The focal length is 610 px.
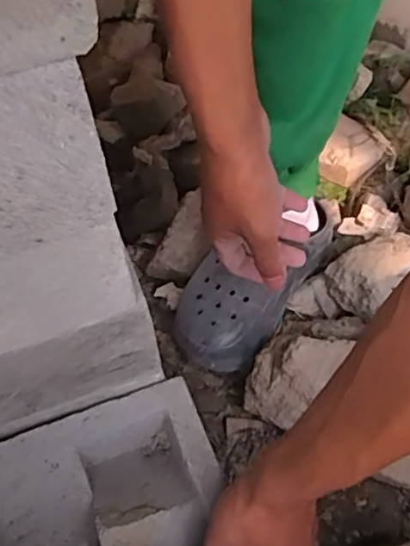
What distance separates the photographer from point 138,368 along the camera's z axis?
0.475 metres

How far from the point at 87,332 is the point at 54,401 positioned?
0.307 ft

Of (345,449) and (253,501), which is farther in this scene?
(253,501)

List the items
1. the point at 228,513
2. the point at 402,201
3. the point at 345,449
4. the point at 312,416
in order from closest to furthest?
the point at 345,449 < the point at 312,416 < the point at 228,513 < the point at 402,201

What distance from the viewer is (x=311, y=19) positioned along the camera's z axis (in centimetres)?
51.4

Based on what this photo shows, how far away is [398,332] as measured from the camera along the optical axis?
0.874ft

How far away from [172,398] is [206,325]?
0.668ft

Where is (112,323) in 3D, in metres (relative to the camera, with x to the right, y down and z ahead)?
(-0.063, 0.035, 0.411)

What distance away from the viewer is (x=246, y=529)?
15.02 inches

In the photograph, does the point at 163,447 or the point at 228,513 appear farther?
the point at 163,447

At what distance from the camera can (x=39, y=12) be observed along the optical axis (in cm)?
22.5

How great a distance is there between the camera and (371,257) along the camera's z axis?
0.741m

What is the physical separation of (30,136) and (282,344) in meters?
0.434

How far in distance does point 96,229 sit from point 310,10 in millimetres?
297

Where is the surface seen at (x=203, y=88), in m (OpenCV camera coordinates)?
(-0.001, -0.106, 0.359)

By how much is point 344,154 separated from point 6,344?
0.618m

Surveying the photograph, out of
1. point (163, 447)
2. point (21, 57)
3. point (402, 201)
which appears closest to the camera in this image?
point (21, 57)

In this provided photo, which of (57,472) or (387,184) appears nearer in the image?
(57,472)

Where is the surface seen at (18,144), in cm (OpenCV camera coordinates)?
(-8.1, -5.5, 26.4)

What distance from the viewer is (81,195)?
0.301 meters

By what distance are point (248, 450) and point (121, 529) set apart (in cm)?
25.5

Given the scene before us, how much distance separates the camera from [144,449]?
518mm

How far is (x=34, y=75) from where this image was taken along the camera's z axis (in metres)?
0.244
